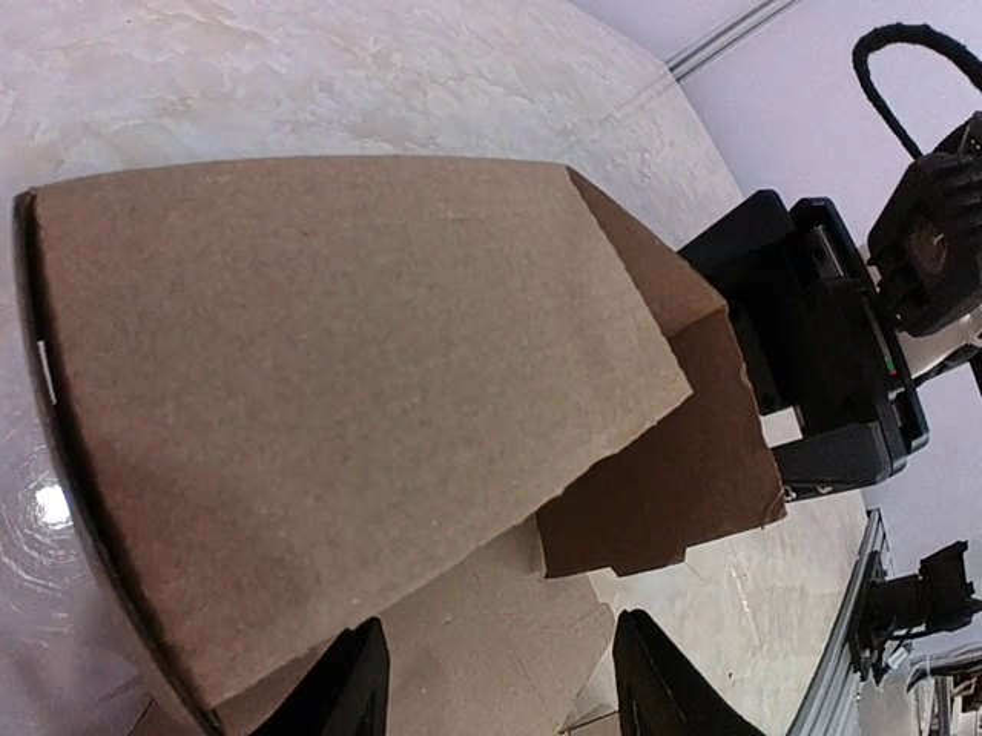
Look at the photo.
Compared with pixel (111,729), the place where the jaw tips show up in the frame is higher.
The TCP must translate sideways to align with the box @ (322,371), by 2.4 cm left.
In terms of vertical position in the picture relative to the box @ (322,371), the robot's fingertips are further down.
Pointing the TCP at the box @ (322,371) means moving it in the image up.
